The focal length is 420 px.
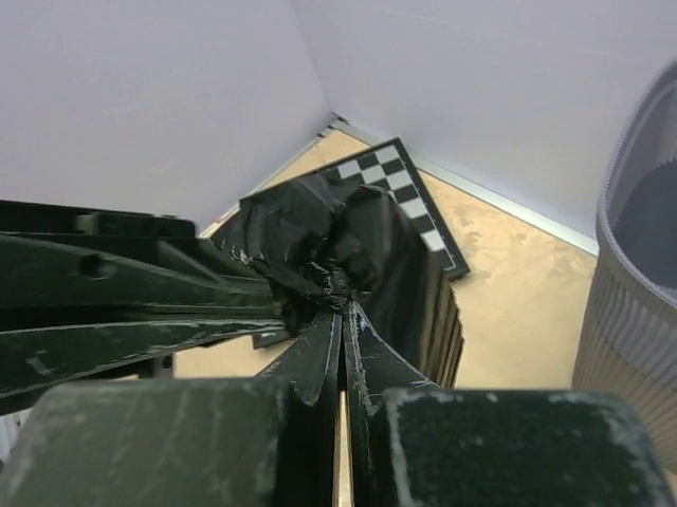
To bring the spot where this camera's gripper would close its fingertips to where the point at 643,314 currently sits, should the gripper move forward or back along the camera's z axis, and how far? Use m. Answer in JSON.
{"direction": "forward", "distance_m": 0.077}

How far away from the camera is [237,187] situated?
84.3cm

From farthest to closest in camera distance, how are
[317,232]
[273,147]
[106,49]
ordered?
1. [273,147]
2. [106,49]
3. [317,232]

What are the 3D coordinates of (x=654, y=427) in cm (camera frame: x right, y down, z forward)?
(24.7, 13.5, 33.0)

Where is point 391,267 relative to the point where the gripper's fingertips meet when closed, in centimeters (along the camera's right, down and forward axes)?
(1.9, -1.5, 1.1)

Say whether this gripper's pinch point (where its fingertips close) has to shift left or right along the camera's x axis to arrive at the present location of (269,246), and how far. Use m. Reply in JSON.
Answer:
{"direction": "left", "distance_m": 0.025}

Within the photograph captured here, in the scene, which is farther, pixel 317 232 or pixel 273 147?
pixel 273 147

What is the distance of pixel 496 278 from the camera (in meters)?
0.559

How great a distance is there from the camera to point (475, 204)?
2.099ft

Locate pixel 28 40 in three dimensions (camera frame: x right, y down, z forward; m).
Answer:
(-0.408, -0.281, 0.526)

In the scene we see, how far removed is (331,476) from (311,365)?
0.083 feet

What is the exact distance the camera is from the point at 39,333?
127 millimetres

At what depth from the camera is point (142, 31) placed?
1.968 feet

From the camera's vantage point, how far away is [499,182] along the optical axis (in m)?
0.632

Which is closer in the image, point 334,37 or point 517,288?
point 517,288

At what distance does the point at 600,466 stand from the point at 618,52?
1.563 feet

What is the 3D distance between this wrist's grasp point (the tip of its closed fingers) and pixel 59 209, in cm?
12.0

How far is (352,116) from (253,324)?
764 millimetres

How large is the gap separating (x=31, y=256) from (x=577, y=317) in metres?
0.533

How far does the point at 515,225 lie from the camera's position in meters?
0.597

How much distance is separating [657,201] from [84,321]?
1.450ft

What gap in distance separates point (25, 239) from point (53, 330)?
0.029m

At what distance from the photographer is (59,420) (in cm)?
3.2

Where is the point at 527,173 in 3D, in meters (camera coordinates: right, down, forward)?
(0.253, -0.121, 0.580)

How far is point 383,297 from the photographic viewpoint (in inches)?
6.21

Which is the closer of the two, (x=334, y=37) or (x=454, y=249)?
(x=454, y=249)

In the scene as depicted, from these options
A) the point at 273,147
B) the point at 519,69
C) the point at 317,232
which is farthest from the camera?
the point at 273,147
